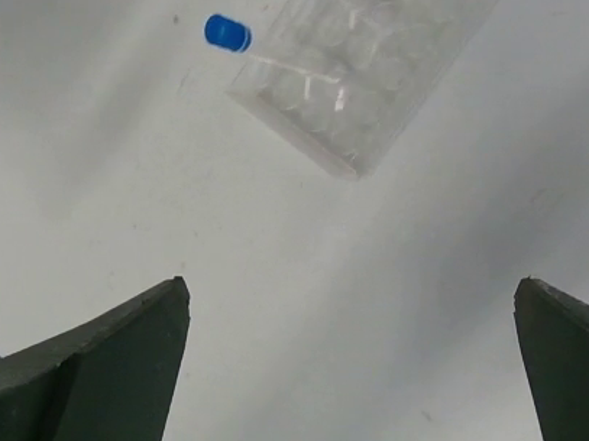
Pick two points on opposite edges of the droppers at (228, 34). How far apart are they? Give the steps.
Real size ≈ 2.0 cm
Opposite edges: (204, 25), (249, 42)
Size in the image = √((249 − 204)² + (42 − 25)²) = 48 px
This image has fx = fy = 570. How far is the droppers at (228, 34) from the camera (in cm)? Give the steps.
Distance from the camera = focal length × real size ÷ size in the image = 570 × 2.0 ÷ 48 = 23.8 cm
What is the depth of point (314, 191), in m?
0.312
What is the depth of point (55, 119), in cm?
35.8
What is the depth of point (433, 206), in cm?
29.5
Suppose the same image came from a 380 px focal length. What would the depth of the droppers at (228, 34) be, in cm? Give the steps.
Distance from the camera = focal length × real size ÷ size in the image = 380 × 2.0 ÷ 48 = 15.8 cm
